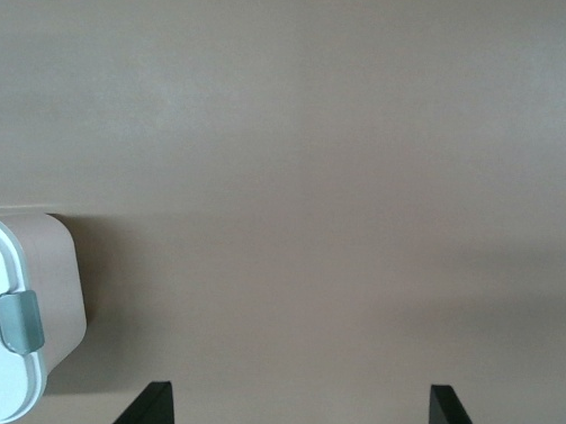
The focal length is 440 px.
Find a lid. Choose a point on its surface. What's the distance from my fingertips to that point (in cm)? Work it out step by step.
Where the fingertips would meet: pixel (306, 396), depth ≈ 16.4 cm
Lid: pixel (8, 340), depth ≈ 44.4 cm
Forward = object depth − fingertip depth = 44.4 − 16.4 = 28.0 cm
Right of the fingertips ≈ -32.5 cm
Down from the fingertips ≈ 4.6 cm
Total distance = √(forward² + right² + down²) = √(28.0² + (-32.5)² + 4.6²) = 43.1 cm
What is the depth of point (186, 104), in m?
0.551
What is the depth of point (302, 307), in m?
0.597
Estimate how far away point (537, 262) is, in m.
0.585
